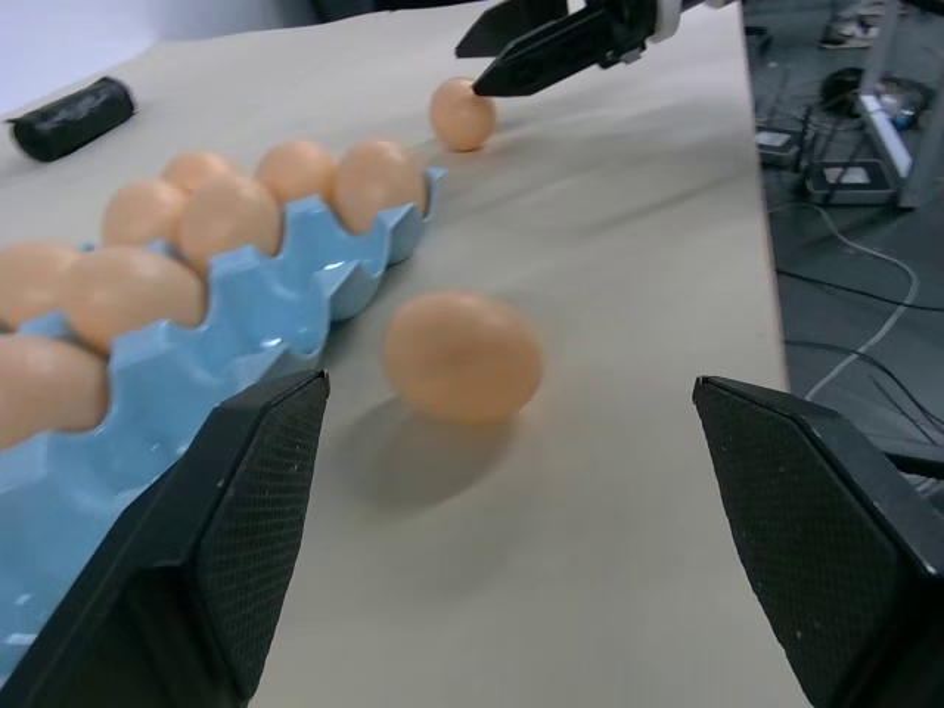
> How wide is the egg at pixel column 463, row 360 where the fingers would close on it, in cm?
4.7 cm
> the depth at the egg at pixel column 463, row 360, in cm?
16.7 cm
